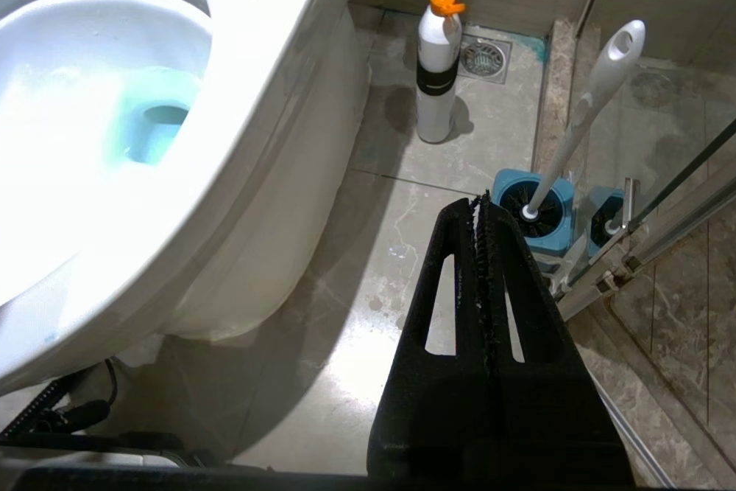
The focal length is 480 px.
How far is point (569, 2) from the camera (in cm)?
81.6
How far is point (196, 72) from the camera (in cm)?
51.8
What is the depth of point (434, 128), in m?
0.768
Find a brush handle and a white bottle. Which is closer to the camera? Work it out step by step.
Brush handle: pixel (619, 56), depth ≈ 34.3 cm
White bottle: pixel (439, 26), depth ≈ 59.8 cm
Comparison: 34.3 < 59.8
Closer: brush handle
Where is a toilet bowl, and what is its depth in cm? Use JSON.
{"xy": [161, 88], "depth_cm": 53.8}
